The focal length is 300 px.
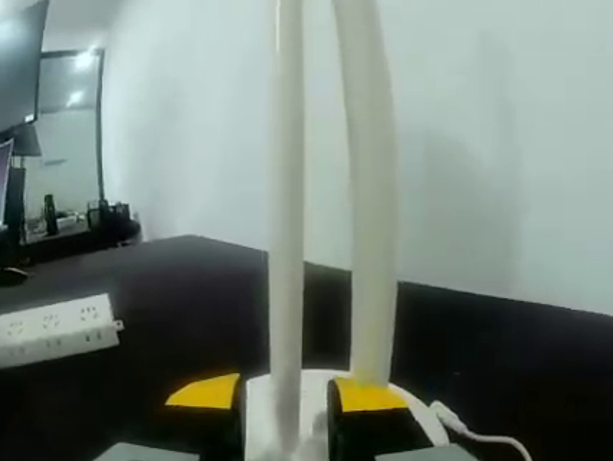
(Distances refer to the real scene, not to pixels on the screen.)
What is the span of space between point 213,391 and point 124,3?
2.50 m

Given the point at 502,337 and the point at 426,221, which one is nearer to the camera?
the point at 502,337

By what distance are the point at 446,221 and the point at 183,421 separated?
36.4 cm

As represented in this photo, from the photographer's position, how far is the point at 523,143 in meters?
0.27

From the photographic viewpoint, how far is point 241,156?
2.131 feet

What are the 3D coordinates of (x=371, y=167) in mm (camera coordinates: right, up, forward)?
(23, 22, 104)

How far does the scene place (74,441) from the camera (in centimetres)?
11.3

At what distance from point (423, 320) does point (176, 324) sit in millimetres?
260

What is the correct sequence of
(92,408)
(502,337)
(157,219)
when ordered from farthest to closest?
(157,219), (502,337), (92,408)

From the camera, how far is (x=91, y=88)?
6.699ft

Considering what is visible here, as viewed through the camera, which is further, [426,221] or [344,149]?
[344,149]

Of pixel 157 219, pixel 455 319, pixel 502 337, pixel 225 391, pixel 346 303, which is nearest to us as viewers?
pixel 225 391

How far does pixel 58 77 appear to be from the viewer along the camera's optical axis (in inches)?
71.42

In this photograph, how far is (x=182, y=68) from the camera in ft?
2.67

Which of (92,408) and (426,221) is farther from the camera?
(426,221)

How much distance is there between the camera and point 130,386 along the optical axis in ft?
0.60

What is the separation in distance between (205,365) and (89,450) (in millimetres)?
122

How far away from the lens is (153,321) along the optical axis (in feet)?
0.98

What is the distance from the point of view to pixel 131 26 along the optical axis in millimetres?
1271

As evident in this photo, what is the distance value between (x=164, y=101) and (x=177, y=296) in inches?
34.02

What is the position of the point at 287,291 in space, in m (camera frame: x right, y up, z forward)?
(-0.006, -0.019, 0.092)

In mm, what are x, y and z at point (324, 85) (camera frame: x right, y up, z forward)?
(32, 235, 456)

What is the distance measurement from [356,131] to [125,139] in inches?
68.45
